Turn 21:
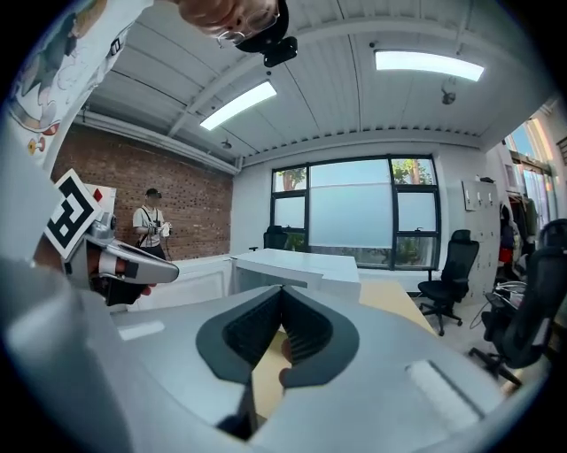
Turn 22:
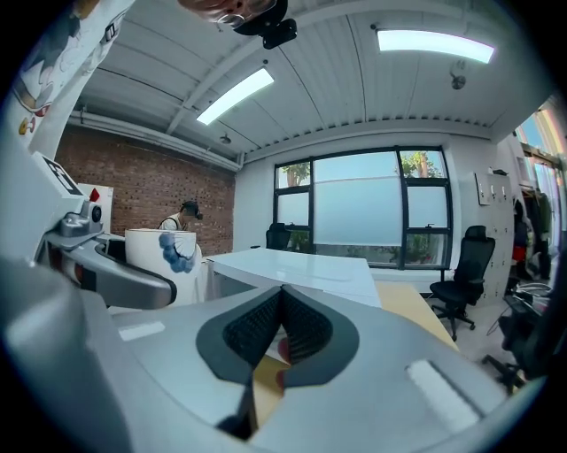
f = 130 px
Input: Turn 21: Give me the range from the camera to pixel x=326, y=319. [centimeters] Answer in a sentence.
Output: From the look of it, pixel x=326, y=319 is 6.1 cm from the camera.
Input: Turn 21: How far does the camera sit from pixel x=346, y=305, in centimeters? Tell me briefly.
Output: The distance from the camera to pixel x=346, y=305 is 7.2 cm.
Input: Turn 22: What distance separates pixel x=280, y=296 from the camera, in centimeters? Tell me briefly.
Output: In camera coordinates, pixel x=280, y=296 has a depth of 9.4 cm.
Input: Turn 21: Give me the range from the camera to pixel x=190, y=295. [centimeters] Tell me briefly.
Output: The camera's distance to pixel x=190, y=295 comes out to 34.5 cm.
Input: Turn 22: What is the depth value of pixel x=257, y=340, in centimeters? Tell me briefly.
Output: The z-distance from the camera to pixel x=257, y=340 is 7.2 cm.
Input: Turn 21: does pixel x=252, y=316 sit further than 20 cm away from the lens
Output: No.
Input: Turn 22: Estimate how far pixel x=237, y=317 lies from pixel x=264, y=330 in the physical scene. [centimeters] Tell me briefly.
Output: Between pixel x=264, y=330 and pixel x=237, y=317, the distance is 3.2 cm.
